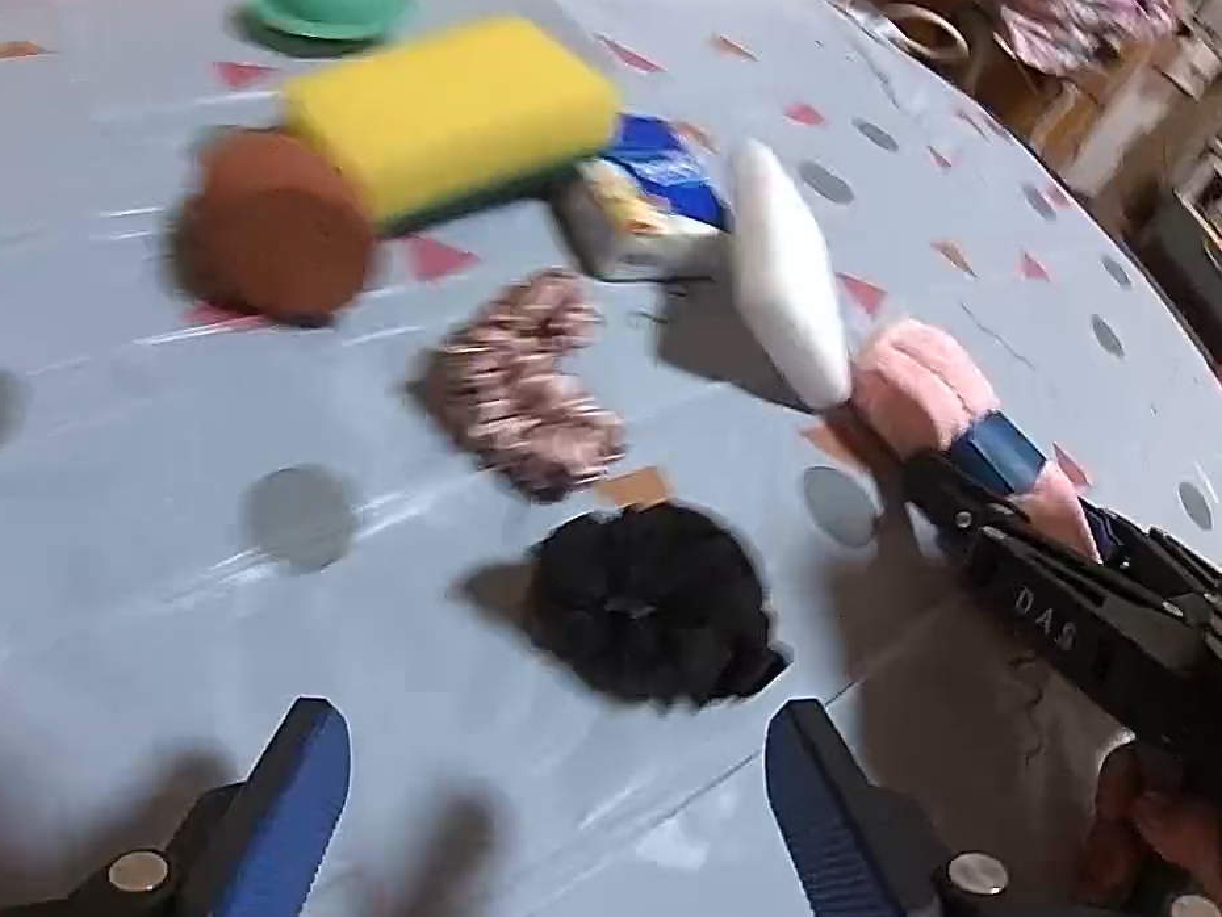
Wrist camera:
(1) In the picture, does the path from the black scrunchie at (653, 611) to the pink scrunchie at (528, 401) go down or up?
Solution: Up.
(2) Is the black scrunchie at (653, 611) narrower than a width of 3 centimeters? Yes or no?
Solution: No.
